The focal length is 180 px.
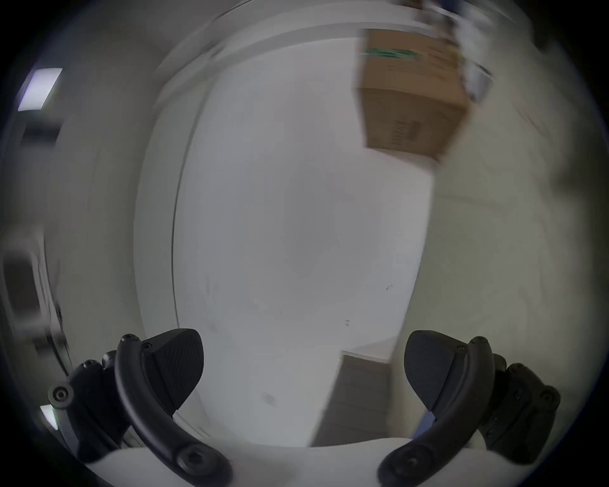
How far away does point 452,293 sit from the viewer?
511mm

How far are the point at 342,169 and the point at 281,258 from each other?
2.656 ft

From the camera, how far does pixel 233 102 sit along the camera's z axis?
1515 mm

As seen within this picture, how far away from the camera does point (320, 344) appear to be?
1.32 meters

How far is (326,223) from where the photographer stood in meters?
1.25

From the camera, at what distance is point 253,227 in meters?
1.49

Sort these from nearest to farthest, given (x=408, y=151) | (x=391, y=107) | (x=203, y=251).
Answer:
(x=391, y=107)
(x=408, y=151)
(x=203, y=251)

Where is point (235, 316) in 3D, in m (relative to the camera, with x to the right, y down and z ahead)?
(-0.701, 0.732, 1.656)

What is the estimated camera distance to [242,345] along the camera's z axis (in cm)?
166.6

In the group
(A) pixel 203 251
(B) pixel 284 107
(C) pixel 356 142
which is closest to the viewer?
(C) pixel 356 142

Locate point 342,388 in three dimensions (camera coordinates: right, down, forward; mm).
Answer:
(232, 883, 859)

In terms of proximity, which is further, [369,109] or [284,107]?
[284,107]

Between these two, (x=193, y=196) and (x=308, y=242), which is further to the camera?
(x=193, y=196)

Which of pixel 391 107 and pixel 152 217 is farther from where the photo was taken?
pixel 152 217

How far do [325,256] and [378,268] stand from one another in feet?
1.23

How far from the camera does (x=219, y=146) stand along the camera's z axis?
160.8cm

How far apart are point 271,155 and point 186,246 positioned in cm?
152.6

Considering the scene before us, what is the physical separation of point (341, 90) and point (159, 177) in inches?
92.31

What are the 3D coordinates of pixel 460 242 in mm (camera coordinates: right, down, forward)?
(573, -7, 504)

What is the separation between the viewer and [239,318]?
5.379 feet

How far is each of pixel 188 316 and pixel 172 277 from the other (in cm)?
59.7

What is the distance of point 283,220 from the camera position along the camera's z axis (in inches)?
54.13

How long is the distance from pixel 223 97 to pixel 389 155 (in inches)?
80.15
